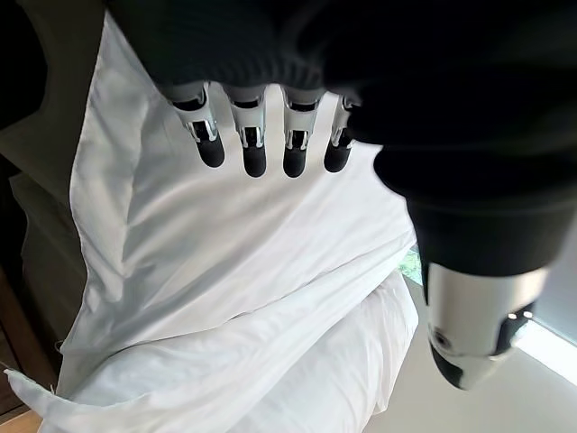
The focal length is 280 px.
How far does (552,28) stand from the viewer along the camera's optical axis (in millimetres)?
36

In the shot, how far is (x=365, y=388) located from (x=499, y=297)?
2.473 feet

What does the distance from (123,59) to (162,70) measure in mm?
121

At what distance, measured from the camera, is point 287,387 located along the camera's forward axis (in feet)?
1.789

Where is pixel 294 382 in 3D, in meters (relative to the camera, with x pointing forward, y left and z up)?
(0.559, -0.002, -0.294)

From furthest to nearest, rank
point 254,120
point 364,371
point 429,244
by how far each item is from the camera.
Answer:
point 364,371
point 254,120
point 429,244

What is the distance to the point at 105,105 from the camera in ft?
0.562

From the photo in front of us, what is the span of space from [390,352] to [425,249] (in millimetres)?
889

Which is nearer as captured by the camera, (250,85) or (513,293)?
(513,293)

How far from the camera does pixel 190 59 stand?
7.0cm

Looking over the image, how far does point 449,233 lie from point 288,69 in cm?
5.5

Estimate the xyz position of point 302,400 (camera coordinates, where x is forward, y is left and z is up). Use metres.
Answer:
(0.551, -0.018, -0.325)

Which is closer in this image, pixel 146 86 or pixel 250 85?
pixel 250 85

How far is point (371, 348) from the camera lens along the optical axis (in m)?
0.769

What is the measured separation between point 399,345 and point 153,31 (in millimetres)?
982

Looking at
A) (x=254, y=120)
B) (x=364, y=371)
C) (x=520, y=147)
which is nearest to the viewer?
(x=520, y=147)

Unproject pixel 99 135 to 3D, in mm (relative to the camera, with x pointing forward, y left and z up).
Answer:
(178, 122, 62)

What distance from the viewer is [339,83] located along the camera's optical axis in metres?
0.061

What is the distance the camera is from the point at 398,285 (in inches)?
39.32

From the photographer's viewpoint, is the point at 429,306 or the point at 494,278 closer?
the point at 494,278

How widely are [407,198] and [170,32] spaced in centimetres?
6.4

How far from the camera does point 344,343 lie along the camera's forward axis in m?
0.703

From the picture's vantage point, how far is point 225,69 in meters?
0.074
